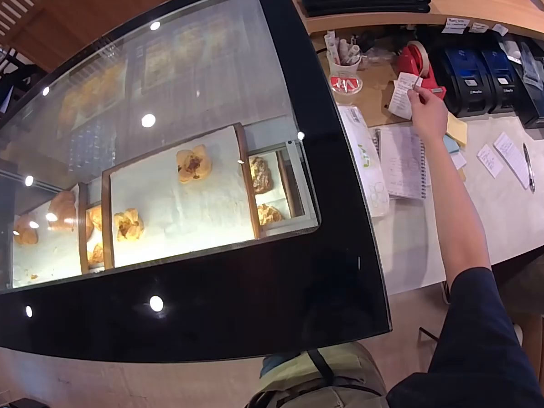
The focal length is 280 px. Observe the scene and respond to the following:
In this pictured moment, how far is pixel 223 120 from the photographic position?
5.624 ft

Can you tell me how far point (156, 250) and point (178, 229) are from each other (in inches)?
2.53

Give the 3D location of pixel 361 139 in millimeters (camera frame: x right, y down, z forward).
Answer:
(168, -124, 502)

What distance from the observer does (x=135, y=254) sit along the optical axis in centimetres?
53.9

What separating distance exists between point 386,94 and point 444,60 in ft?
0.63

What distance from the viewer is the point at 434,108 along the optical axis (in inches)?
18.46

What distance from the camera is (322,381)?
16.91 inches

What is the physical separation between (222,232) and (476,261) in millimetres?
440

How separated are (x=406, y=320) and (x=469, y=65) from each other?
121.9cm

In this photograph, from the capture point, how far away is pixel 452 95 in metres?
0.55

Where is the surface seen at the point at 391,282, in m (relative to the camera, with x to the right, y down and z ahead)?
(0.252, 0.161, 0.538)

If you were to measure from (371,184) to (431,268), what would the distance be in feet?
0.81

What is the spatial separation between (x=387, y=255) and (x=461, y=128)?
1.237 ft

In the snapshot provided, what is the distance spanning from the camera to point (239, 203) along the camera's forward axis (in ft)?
1.75

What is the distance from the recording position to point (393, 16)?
1.546ft

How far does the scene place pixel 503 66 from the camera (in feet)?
1.64

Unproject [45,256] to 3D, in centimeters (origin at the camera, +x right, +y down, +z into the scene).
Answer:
(-64.9, 13.3, 60.0)

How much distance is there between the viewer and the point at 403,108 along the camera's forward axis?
0.57 metres
